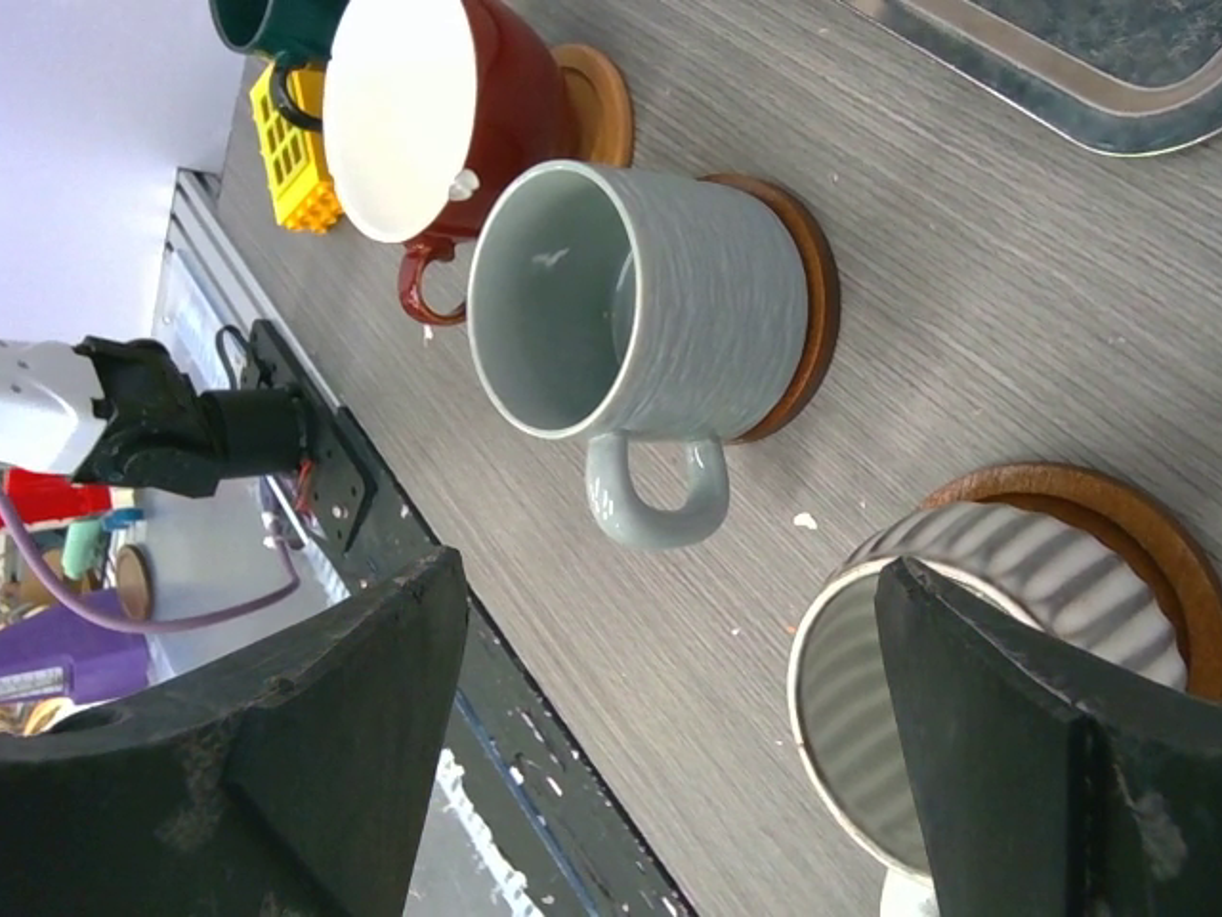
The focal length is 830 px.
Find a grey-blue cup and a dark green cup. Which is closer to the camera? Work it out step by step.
Grey-blue cup: pixel (587, 237), depth ≈ 32.0 cm
Dark green cup: pixel (277, 39), depth ≈ 40.8 cm
Compare the depths: 32.0 < 40.8
Closer to the camera: grey-blue cup
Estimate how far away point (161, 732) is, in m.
0.068
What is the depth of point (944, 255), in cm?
28.2
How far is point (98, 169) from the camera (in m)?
0.693
